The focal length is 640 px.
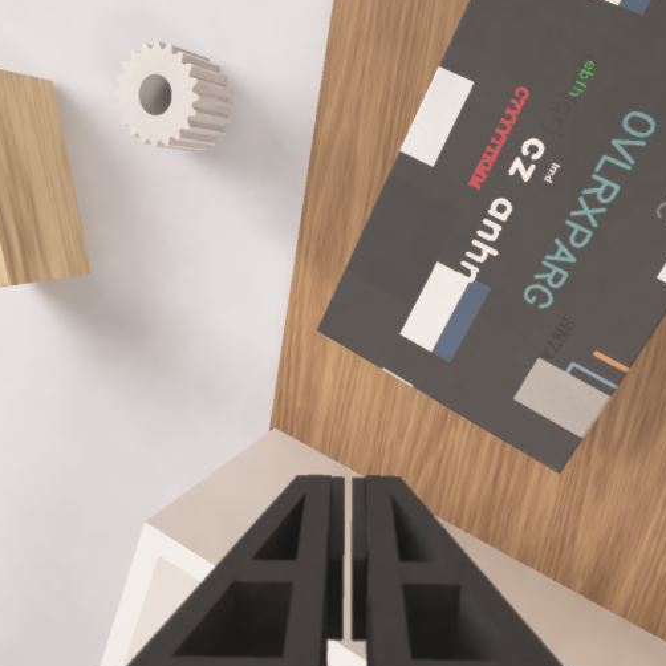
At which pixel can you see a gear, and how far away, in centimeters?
[190,102], 21.6 centimeters

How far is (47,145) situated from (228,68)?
0.083 meters

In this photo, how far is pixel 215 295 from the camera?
0.834 ft

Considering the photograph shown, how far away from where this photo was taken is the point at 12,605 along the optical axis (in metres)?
0.336

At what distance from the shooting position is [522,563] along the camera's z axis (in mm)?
226

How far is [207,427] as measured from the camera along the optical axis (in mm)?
268

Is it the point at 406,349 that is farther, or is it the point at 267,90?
the point at 267,90

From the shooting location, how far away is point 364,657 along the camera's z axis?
0.163 meters

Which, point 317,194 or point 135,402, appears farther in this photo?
point 135,402

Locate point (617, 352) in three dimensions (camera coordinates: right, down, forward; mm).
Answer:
(73, 5, 163)

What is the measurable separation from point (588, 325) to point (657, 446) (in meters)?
0.065

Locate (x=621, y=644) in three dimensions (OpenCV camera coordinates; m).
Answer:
(0.092, 0.099, 0.204)

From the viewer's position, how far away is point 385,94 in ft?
0.697

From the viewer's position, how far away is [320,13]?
0.217 meters

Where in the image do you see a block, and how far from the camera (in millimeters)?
(20,185), 244 millimeters

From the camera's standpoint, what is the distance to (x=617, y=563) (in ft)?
0.702

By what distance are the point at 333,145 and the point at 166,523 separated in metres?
0.134

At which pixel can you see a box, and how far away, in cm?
(544, 195), 16.2 cm

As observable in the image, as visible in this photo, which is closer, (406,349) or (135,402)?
(406,349)

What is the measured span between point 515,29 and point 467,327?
0.076m
